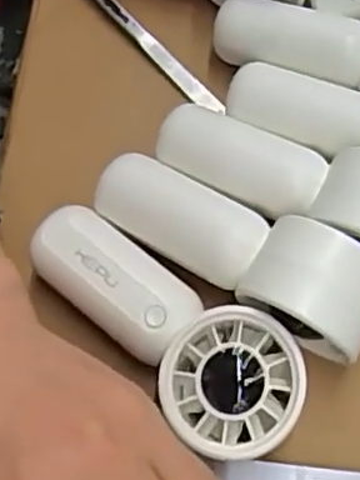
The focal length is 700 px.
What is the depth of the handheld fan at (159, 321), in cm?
24.5
